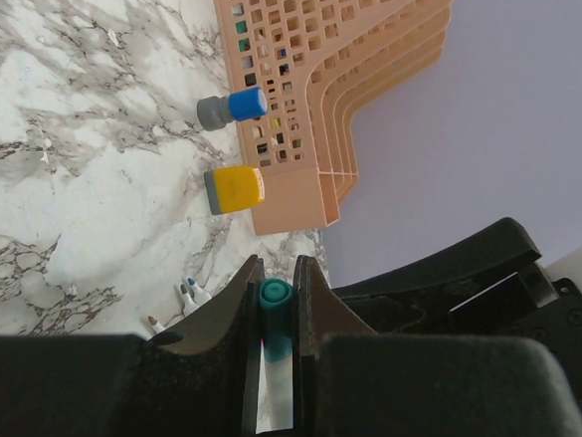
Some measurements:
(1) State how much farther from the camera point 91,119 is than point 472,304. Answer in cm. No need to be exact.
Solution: 8
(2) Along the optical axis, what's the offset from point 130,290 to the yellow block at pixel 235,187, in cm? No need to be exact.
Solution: 11
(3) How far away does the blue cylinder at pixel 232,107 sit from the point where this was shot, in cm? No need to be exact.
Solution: 38
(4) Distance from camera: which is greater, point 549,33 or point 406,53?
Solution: point 549,33
